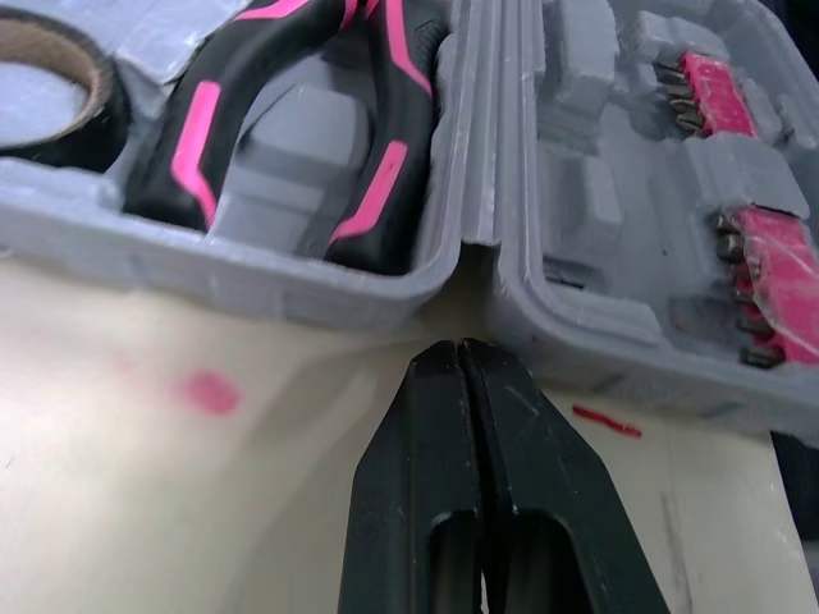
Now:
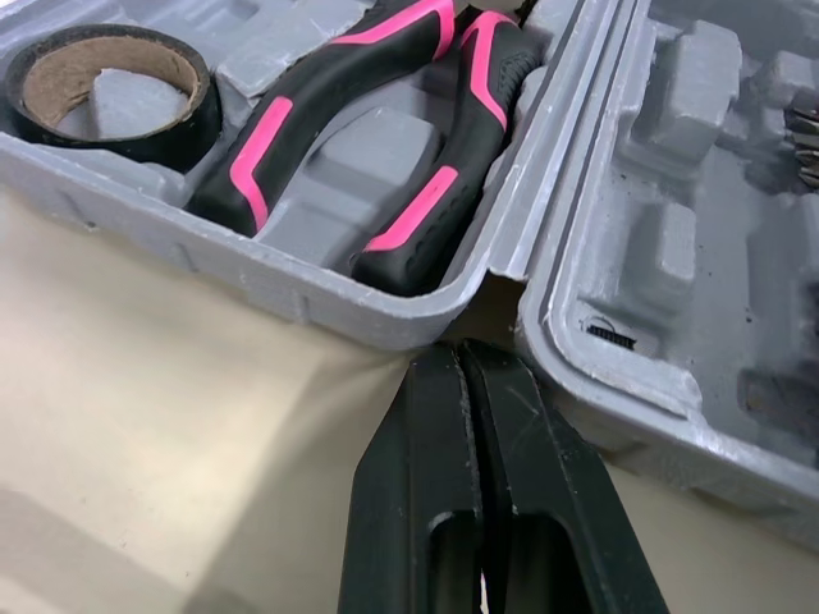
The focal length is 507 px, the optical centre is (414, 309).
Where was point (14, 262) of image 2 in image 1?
out of view
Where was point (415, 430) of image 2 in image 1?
on the gripper
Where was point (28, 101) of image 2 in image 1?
out of view
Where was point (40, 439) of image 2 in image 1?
out of view
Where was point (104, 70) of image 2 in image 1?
out of view
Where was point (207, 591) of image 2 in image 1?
out of view
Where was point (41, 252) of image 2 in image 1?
out of view
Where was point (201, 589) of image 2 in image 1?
out of view
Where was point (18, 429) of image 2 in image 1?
out of view
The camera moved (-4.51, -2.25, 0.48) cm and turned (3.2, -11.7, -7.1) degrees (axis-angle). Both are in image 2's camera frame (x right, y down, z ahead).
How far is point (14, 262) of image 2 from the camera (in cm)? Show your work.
Same point in image 1: out of view, so can't triangulate
Estimated depth ≈ 9.2 cm
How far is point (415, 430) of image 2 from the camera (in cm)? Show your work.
Same point in image 1: it moves with the camera, so can't triangulate
Estimated depth ≈ 6.6 cm
